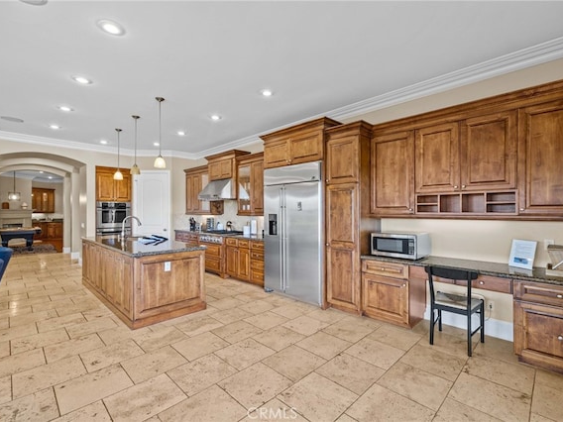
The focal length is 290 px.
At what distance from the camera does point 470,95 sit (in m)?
3.29

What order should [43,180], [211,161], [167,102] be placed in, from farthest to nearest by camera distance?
[43,180] → [211,161] → [167,102]

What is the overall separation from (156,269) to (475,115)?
404 centimetres

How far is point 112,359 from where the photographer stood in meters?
2.78

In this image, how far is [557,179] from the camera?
8.46 ft

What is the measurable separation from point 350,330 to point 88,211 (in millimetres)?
6783

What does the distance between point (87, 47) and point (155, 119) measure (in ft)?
7.36

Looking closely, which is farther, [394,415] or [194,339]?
[194,339]

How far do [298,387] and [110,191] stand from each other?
6.88 meters

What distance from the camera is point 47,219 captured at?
45.2 feet

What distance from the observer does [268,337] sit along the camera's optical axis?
322cm

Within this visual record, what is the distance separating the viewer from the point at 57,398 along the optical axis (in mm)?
2196

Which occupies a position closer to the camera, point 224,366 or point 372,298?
point 224,366

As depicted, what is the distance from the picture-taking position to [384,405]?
2.10m

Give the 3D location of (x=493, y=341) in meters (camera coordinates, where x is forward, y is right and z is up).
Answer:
(3.08, 2.26, -1.39)

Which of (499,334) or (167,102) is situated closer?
(499,334)

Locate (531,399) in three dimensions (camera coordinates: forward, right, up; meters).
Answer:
(2.13, 1.86, -1.40)

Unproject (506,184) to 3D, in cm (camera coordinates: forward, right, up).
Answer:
(286, 223, 26)

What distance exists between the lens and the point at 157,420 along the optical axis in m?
1.96

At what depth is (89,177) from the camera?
23.0 ft

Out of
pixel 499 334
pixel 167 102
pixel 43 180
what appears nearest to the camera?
pixel 499 334

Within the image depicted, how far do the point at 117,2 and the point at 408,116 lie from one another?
10.6 feet

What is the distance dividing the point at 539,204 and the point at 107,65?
454 centimetres
